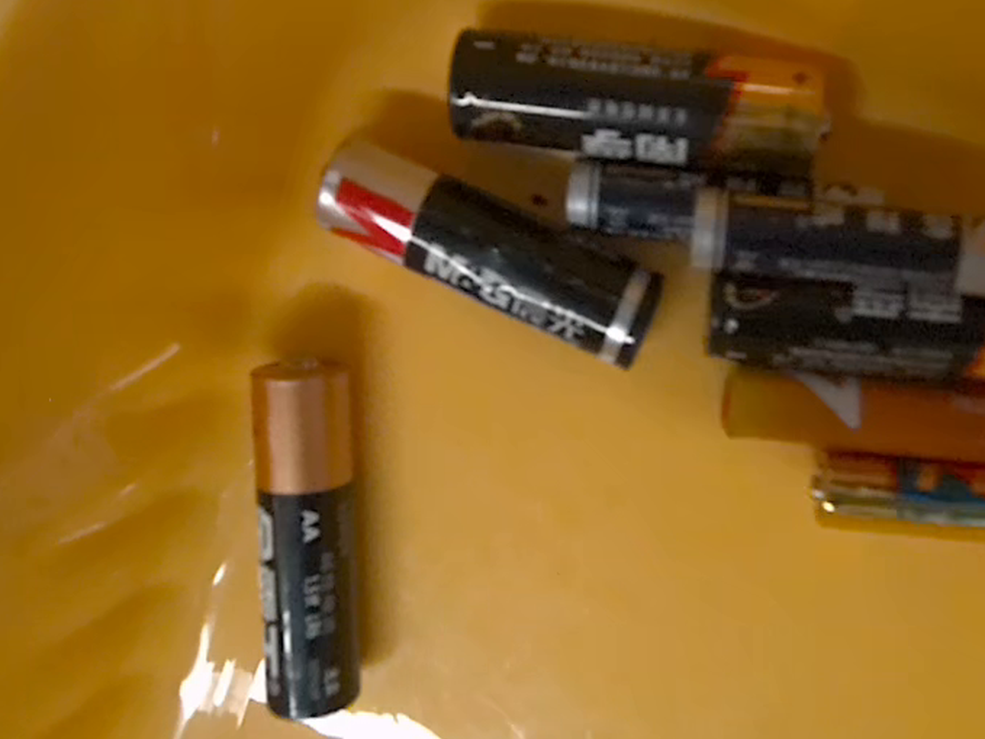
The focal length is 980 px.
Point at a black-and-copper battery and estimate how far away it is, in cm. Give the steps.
Pixel: (308, 562)
Opposite edges: (301, 358), (311, 717)
Apparent size = sqrt((311 - 301)^2 + (717 - 358)^2) = 359 px
Physical size: about 4.9 cm
Depth = focal length * physical size / apparent size = 980 * 4.9 / 359 = 13.4 cm
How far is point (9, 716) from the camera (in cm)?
12.7
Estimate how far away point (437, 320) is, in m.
0.144
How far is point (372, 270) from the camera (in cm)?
14.3
